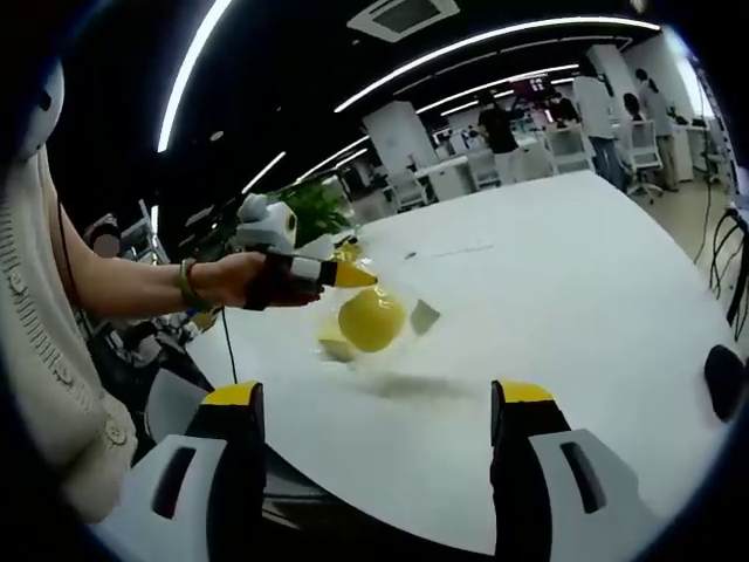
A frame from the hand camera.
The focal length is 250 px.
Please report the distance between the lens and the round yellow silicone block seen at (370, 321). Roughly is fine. Around 11 inches.
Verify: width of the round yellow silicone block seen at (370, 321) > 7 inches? No.
